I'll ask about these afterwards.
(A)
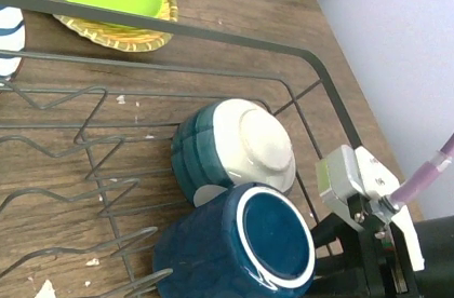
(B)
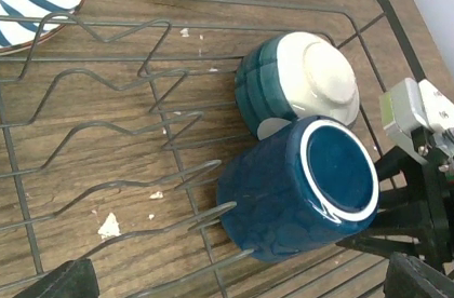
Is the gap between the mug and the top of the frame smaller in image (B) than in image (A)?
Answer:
yes
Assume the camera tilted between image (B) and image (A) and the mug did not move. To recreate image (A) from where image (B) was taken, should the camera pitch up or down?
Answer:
up
